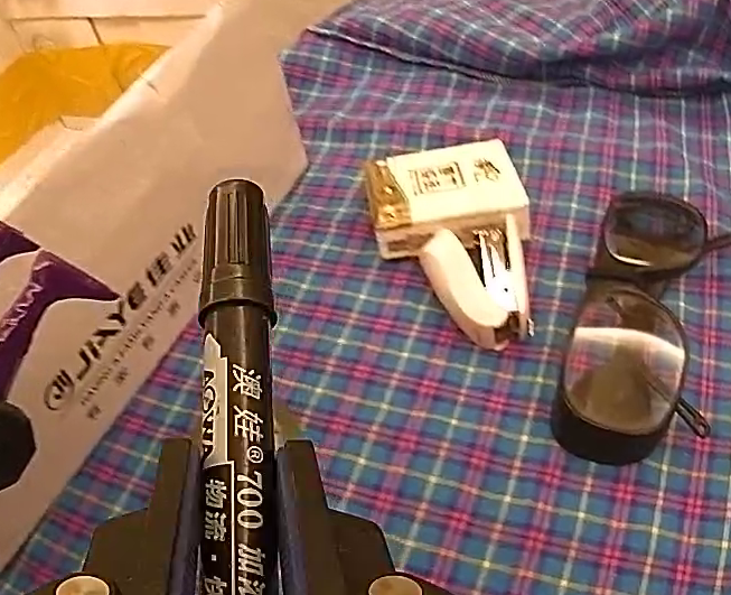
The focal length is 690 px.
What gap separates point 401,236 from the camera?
31.8cm

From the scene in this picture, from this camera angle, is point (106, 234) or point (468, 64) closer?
point (106, 234)

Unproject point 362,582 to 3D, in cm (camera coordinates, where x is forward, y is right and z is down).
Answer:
(8.1, 0.1, 3.5)

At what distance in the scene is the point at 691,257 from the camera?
282 mm

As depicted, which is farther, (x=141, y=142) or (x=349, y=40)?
(x=349, y=40)

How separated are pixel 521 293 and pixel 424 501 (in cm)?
9.3

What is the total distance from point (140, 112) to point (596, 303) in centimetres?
19.7

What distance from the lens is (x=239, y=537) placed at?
0.100 meters

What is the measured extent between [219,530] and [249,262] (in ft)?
0.167

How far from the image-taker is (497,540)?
0.238 m

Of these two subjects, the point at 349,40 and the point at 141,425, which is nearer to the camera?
the point at 141,425

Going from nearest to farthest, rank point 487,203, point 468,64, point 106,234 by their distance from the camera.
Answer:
point 106,234
point 487,203
point 468,64

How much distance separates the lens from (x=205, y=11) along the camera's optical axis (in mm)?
323

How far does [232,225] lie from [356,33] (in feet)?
1.129

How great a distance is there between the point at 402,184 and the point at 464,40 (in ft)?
0.435

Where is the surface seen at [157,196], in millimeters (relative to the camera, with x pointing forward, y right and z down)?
(277, -86, -42)

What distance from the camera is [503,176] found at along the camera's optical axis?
0.325 metres

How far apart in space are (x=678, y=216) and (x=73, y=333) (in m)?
0.274

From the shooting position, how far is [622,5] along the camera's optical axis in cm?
43.1

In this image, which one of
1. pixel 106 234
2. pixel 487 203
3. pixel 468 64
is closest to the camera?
pixel 106 234

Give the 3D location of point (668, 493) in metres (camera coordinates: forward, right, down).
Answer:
(0.236, 0.117, 0.072)

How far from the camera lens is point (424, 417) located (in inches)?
10.88

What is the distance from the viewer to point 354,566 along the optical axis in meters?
0.084
